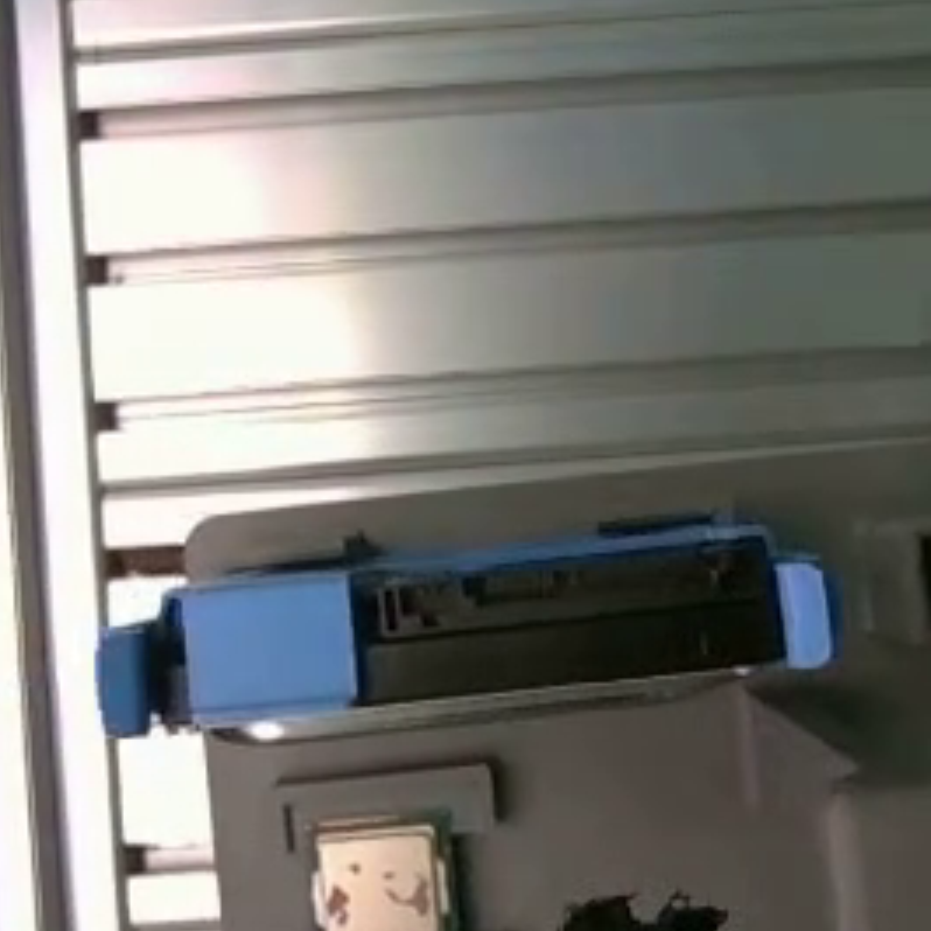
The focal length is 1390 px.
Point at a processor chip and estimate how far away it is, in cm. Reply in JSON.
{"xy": [383, 876], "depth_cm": 35.0}
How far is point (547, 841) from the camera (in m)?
0.363
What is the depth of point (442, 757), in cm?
36.2
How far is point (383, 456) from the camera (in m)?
0.373
